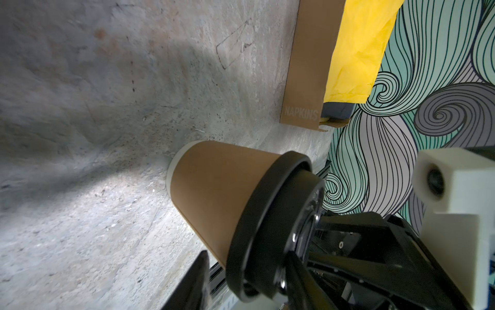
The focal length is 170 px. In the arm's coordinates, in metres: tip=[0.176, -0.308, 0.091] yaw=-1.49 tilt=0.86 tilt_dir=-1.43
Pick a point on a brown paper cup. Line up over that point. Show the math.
Brown paper cup: pixel (215, 173)
Spot straight below the gripper: (242, 260)
Gap right in the image ≈ 0.011 m (measured parallel to the ground, though from here the point appears left of the landing spot)
Gap up in the image ≈ 0.034 m
Image right, in the arm's axes = (cos(yaw), sin(yaw)) = (cos(-1.49), sin(-1.49)) = (0.081, -0.997)
Image up, in the arm's axes = (-sin(yaw), cos(yaw)) = (0.997, 0.081)
Move = gap right × image right + gap up × image up = 0.011 × (0.081, -0.997) + 0.034 × (0.997, 0.081) = (0.035, -0.008) m
Goal = tip + move = (0.176, -0.308) + (0.035, -0.008) = (0.211, -0.316) m
Distance to move = √(0.035² + (-0.008)²) = 0.036 m
Lined up before the move (within 0.02 m)? 0.036 ≥ 0.02, so no
